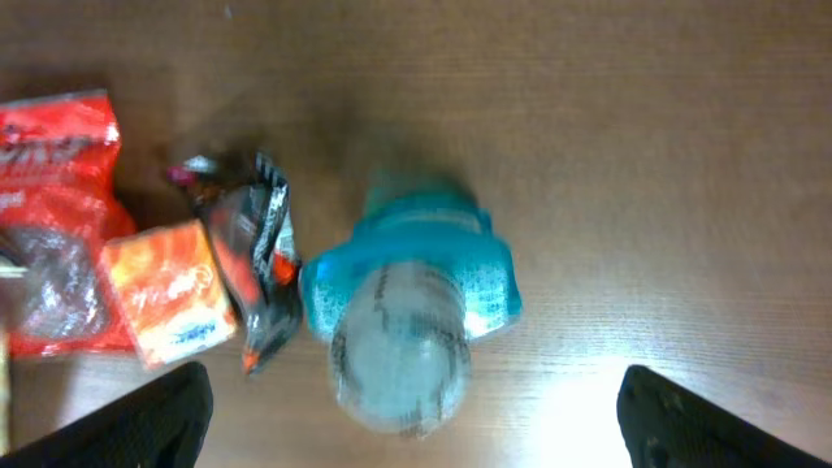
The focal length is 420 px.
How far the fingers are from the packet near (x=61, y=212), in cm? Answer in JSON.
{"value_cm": 24.6}
